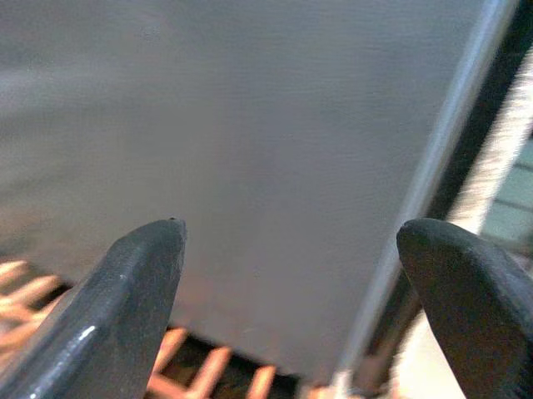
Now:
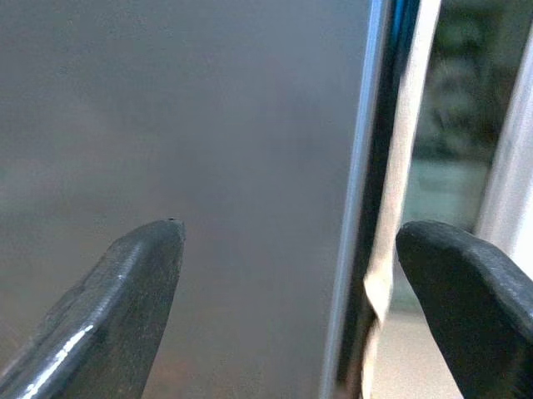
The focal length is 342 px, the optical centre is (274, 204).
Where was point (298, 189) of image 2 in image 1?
[367, 118]
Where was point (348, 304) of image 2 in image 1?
[398, 272]
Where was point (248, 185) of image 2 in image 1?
[306, 104]
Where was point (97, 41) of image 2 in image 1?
out of view
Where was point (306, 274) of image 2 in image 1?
[355, 226]
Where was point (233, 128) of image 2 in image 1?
[300, 25]
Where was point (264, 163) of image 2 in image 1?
[331, 77]
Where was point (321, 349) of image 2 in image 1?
[354, 314]
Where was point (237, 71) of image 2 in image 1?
out of view
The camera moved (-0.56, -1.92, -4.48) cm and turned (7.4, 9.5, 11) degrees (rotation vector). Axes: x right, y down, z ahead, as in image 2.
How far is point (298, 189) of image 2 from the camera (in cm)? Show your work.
In image 1: (367, 118)
Lens distortion: small
Corrected for the turn = (367, 118) rotated by (-7.4, -9.5, -11) degrees = (294, 155)
Shift in y = 155 - 189 = -34 px
Pixels from centre = 155 - 204 = -49 px
Depth = (focal length * move down - pixels from centre * move ahead) / shift = (342 * (-1.92) - (-49) * (-4.48)) / (-34) = (-656.64 - 219.52) / (-34) = -876.16 / (-34) = 25.8 cm
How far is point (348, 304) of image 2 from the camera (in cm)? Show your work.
In image 1: (398, 272)
Lens distortion: small
Corrected for the turn = (398, 272) rotated by (-7.4, -9.5, -11) degrees = (354, 295)
Shift in y = 295 - 304 = -9 px, too small to triangulate
Estimated depth ≈ 28.7 cm
